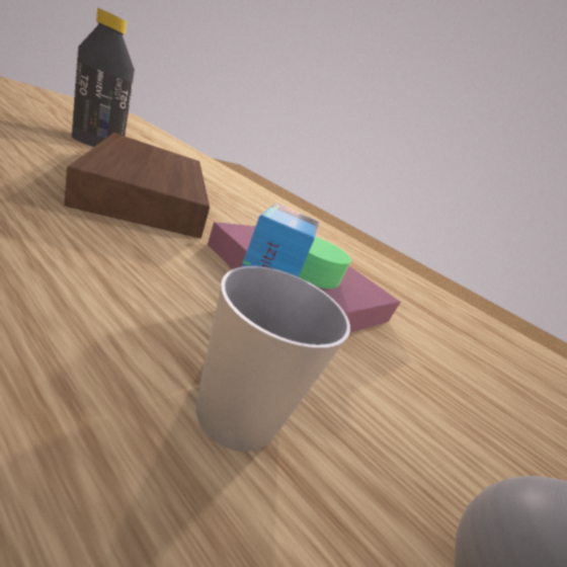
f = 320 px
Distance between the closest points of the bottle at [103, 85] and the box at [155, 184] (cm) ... 3.3
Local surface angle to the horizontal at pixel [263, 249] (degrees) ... 90
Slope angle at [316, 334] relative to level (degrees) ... 85
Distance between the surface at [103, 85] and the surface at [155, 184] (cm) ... 21.8
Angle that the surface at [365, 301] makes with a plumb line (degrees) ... 90
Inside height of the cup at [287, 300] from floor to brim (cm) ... 5.5
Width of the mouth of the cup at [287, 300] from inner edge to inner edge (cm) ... 4.5
